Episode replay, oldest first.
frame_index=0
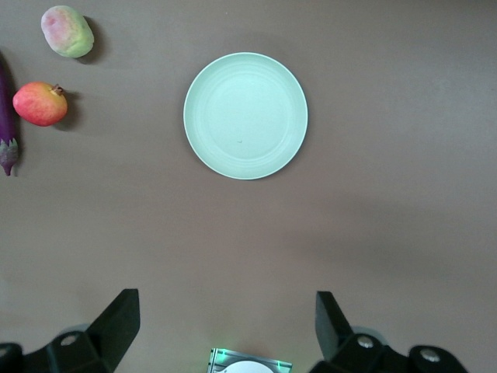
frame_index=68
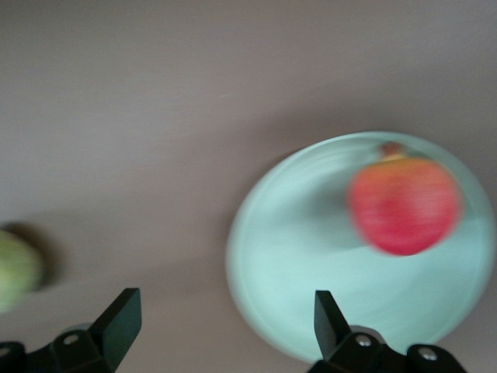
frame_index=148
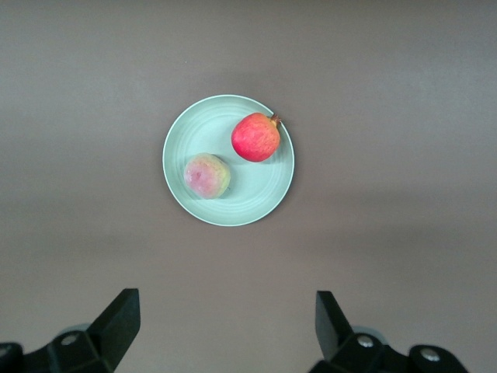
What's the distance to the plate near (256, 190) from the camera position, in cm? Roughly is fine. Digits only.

54

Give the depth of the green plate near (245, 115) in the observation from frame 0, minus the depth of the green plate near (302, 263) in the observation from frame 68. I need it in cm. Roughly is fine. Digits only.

27

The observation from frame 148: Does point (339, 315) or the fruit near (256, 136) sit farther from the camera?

fruit near (256, 136)

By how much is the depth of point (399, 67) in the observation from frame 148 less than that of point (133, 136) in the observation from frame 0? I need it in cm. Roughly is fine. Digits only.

9

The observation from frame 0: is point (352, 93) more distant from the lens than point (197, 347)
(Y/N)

N

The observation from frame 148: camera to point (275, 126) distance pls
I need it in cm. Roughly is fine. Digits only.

47

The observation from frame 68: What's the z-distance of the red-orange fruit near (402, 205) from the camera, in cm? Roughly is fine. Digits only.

22

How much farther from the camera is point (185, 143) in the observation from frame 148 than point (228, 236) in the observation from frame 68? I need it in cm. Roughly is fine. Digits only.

23

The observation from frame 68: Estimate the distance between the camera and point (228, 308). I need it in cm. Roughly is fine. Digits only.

32

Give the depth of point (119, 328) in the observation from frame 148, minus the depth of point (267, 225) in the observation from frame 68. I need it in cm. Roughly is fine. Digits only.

-16

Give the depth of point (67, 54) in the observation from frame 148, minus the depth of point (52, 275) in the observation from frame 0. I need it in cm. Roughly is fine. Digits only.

-16

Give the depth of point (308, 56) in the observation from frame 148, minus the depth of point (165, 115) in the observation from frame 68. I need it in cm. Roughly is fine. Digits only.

23

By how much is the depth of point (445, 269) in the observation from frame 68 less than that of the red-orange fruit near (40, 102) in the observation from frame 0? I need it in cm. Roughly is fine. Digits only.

24

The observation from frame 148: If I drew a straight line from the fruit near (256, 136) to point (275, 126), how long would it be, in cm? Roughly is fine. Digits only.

4

